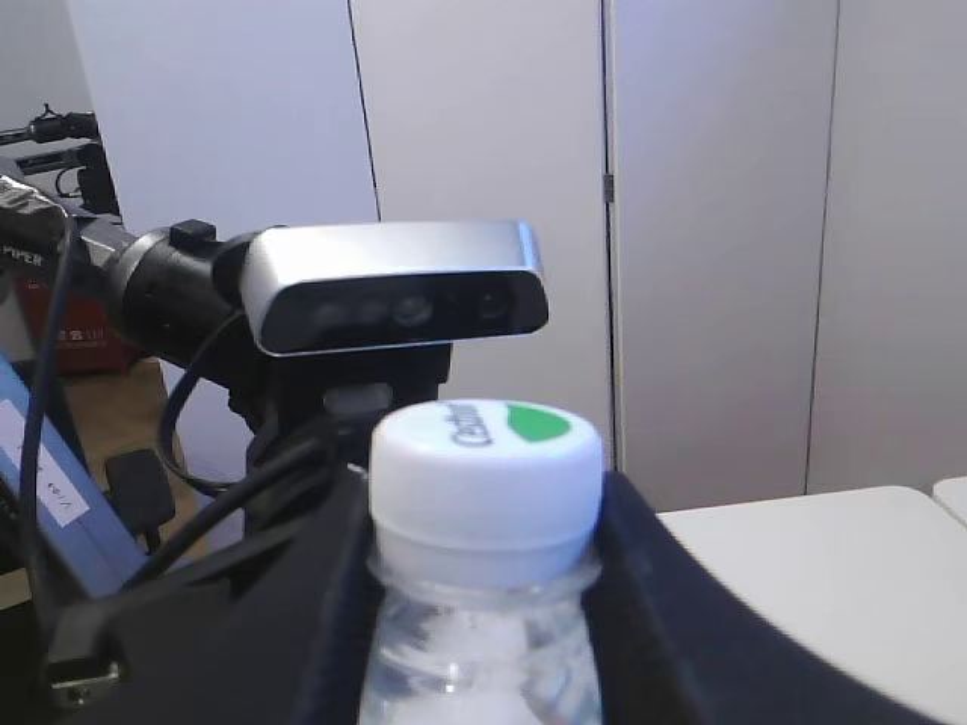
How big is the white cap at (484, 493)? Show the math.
Physical span ≈ 2.9 cm
Edges: (370, 493), (600, 493)
Span in the image = 600 - 370 = 230 px
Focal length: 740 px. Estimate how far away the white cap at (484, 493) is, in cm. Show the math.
Distance from the camera = focal length × physical span / span in the image = 740 × 2.9 / 230 = 9.3 cm
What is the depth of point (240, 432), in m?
1.304
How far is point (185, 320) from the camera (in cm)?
30.6
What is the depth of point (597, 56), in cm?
115.6
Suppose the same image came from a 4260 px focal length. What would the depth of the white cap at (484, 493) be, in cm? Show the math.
Distance from the camera = focal length × physical span / span in the image = 4260 × 2.9 / 230 = 53.7 cm
